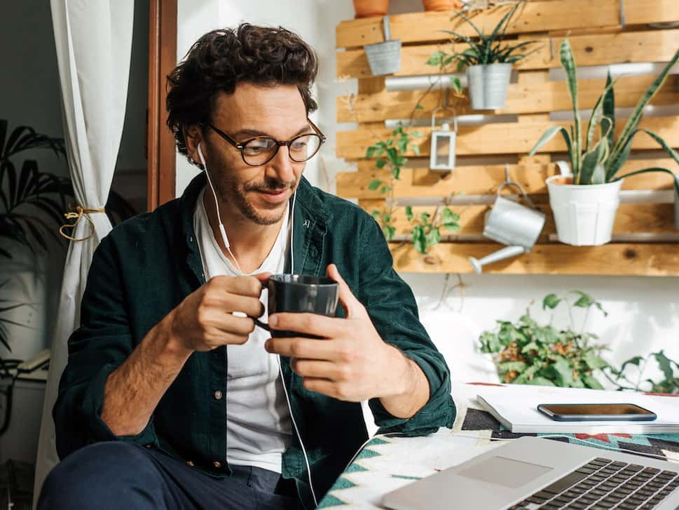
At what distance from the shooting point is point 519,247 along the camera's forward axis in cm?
255

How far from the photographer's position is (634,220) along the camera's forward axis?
2.51 m

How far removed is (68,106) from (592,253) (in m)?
1.83

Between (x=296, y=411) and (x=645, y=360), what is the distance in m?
1.75

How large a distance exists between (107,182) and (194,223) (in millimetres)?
710

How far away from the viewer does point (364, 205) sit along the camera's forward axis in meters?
2.80

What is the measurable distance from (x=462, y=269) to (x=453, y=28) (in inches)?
36.3

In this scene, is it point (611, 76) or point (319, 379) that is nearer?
point (319, 379)

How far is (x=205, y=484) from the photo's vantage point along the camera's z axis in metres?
1.24

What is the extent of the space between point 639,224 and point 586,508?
1.94m

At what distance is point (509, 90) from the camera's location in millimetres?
2625

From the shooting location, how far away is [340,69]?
9.20 feet

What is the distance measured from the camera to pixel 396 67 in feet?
8.81

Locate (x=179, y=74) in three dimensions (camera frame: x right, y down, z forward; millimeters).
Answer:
(-363, -408, 1571)

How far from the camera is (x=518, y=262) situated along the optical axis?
8.56 feet

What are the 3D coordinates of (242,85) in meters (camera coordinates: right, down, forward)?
(-0.19, -0.34, 1.38)

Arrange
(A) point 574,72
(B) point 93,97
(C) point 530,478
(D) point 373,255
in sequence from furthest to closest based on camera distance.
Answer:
(A) point 574,72 > (B) point 93,97 > (D) point 373,255 > (C) point 530,478

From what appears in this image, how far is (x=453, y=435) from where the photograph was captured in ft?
3.66

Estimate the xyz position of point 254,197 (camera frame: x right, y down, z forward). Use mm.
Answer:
(-167, -113, 1365)

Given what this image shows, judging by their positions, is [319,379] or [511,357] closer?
[319,379]

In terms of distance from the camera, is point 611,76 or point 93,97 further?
point 611,76

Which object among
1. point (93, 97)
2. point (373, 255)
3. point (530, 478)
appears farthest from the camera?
point (93, 97)

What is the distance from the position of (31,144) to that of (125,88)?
0.67 meters
